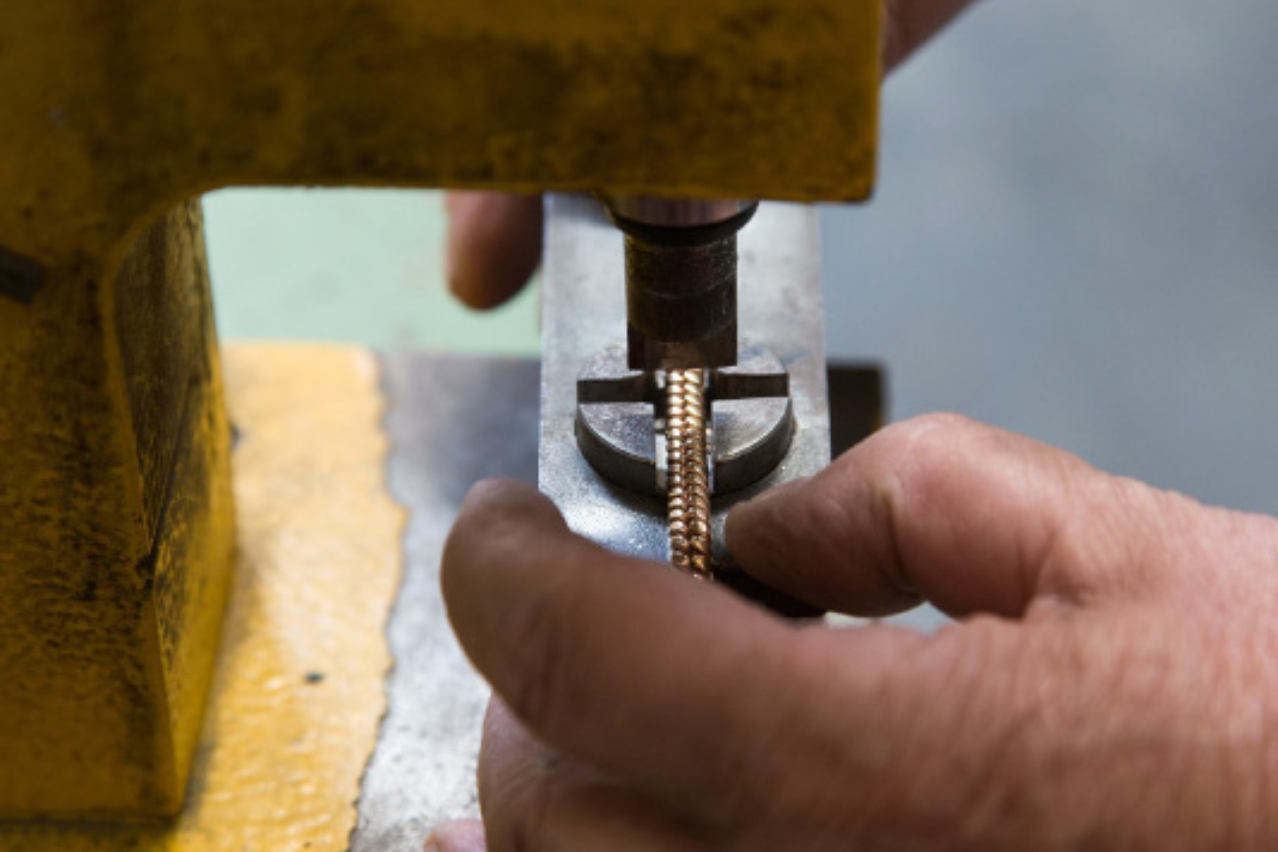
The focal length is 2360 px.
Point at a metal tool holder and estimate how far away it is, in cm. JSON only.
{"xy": [625, 403], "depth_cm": 33.6}
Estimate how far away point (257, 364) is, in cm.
43.4
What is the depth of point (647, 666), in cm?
27.7
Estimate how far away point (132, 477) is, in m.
0.31
